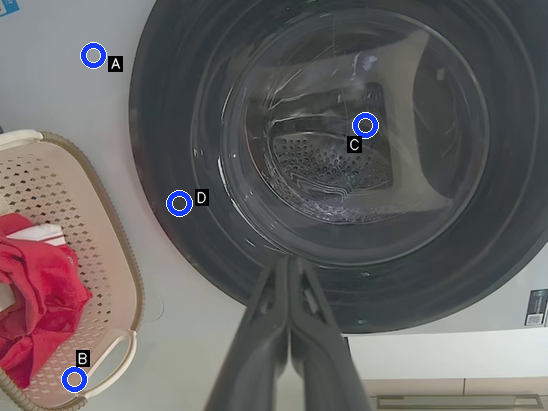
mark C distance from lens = 42 centimetres
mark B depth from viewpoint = 41 centimetres
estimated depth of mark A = 39 centimetres
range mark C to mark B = 43 centimetres
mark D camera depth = 42 centimetres
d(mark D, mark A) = 18 centimetres
